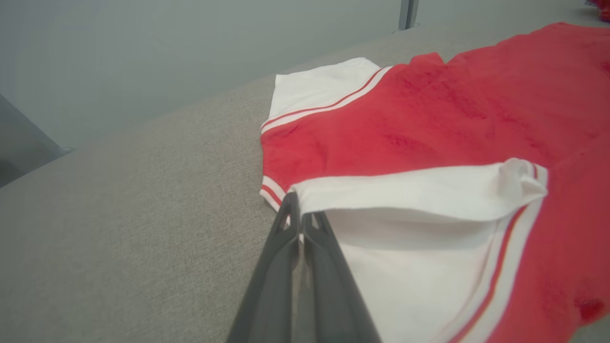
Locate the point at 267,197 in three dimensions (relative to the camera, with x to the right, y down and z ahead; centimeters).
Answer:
(-2.8, 1.1, 17.1)

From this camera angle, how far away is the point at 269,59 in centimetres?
58.0

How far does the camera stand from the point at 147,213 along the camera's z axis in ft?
0.61

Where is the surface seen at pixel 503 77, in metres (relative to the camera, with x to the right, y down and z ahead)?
(0.189, -0.101, 0.216)

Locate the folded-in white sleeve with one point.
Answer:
[409,190]

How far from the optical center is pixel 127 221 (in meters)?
0.18

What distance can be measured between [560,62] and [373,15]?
1.664 feet

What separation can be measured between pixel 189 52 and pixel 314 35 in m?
0.30

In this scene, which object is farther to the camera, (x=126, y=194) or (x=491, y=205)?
(x=126, y=194)

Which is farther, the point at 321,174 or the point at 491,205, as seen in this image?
the point at 321,174

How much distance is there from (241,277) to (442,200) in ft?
0.42

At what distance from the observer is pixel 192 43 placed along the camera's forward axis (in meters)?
0.49

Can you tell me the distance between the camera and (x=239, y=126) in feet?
0.80

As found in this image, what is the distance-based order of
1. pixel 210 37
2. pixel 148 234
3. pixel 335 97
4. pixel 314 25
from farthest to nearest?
1. pixel 314 25
2. pixel 210 37
3. pixel 335 97
4. pixel 148 234

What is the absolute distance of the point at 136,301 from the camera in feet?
0.47

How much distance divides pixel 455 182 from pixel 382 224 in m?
0.05

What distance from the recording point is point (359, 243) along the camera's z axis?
13.6 cm

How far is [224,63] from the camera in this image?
1.788 feet
